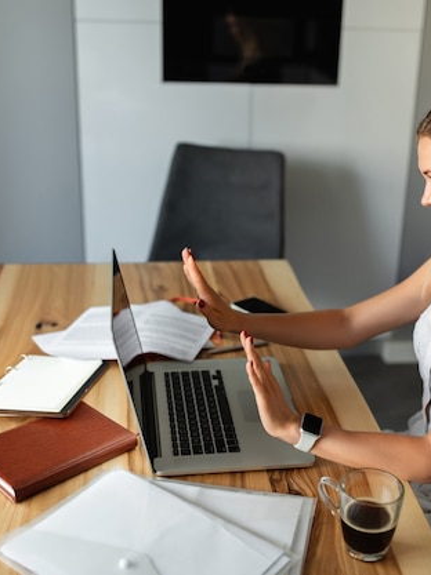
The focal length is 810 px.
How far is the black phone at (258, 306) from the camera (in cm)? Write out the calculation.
Opposite edges: (232, 304), (285, 312)
Actual size across the line of sight ≈ 12.6 cm
Size in pixels = √((285 − 232)² + (312 − 304)²) = 54 px
Depth = focal length × actual size / size in pixels = 810 × 12.6 / 54 = 189.0 cm
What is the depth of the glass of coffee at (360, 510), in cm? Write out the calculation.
Opposite edges: (368, 468), (368, 562)
Actual size across the line of sight ≈ 12.2 cm
Size in pixels = 562 − 468 = 94 px
Depth = focal length × actual size / size in pixels = 810 × 12.2 / 94 = 105.1 cm
